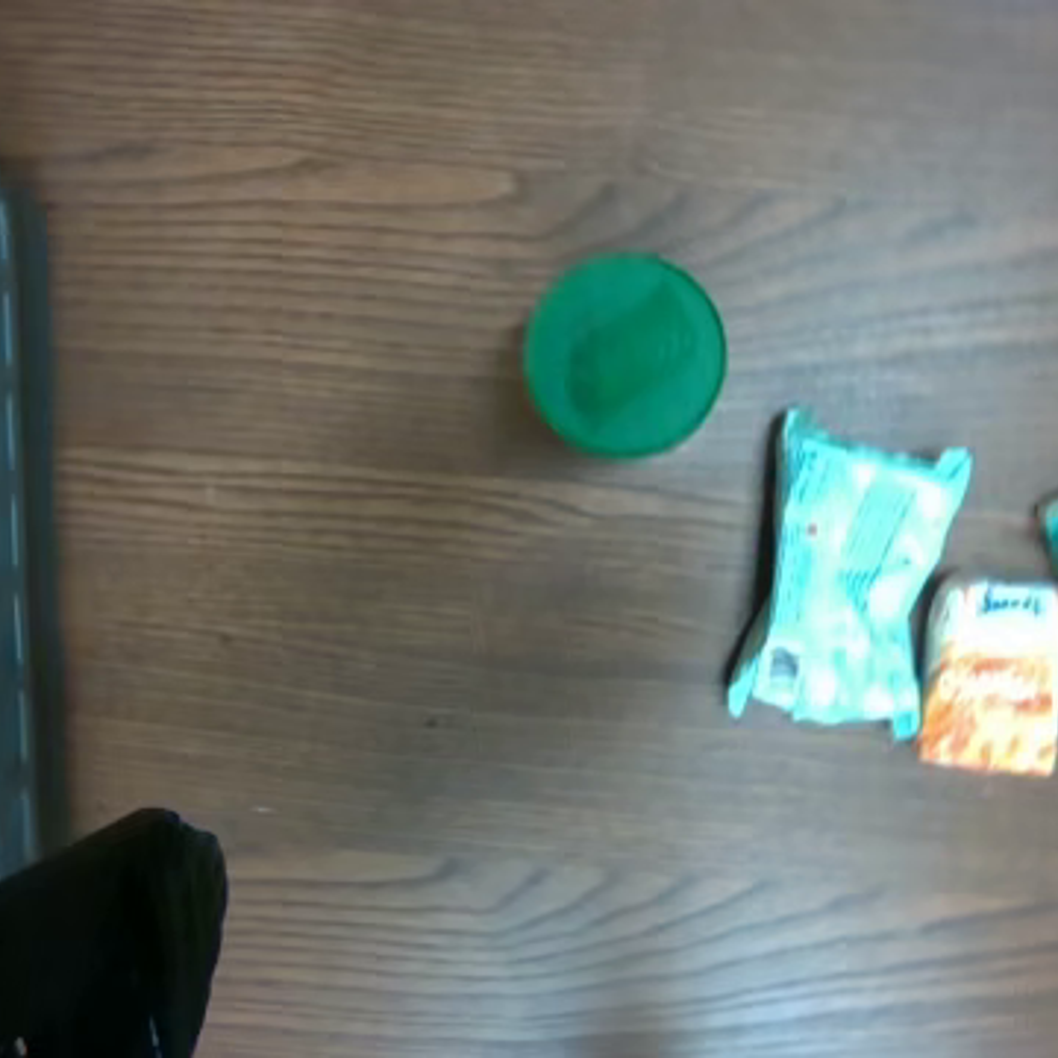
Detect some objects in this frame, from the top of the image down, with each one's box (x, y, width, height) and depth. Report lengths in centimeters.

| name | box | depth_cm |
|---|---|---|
| green round lid | [523, 256, 203, 202] | 30.1 |
| teal plastic wrapper | [729, 409, 244, 332] | 36.5 |

